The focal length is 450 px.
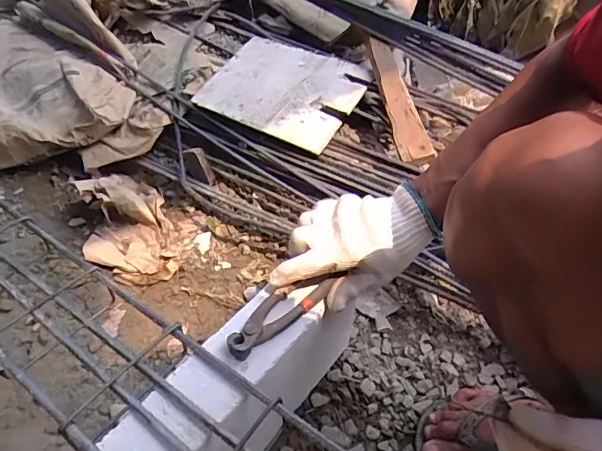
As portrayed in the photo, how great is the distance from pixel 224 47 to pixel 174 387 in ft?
2.661

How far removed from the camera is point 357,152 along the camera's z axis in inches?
32.10

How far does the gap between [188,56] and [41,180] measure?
40.7 cm

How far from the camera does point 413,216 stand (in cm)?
49.0

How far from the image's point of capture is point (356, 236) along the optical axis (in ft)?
1.629

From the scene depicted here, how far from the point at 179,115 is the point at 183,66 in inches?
5.20

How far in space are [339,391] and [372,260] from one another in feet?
0.825

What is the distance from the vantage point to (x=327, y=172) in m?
0.782

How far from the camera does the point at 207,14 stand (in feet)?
3.445

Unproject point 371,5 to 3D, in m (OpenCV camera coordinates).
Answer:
(0.153, -0.482, 0.984)

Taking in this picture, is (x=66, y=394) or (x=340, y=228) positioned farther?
(x=66, y=394)

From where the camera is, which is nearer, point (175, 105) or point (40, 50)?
point (175, 105)

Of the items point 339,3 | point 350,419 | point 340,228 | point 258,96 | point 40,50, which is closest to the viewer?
point 340,228

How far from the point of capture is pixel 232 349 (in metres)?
0.462

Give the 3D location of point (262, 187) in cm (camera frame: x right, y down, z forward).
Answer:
(-7.3, -7.4, 86.4)

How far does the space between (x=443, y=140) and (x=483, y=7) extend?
0.312 m

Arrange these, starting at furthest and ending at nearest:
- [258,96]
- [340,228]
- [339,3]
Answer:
[339,3] > [258,96] > [340,228]

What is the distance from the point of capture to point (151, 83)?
963 mm

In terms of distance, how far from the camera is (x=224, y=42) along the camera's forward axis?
1027 millimetres

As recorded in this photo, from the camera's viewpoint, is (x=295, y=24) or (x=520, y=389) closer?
(x=520, y=389)

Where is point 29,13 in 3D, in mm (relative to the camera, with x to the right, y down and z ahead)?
(-682, -533, 1131)

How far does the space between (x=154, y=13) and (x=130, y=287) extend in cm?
66.4

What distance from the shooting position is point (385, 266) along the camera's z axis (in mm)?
501
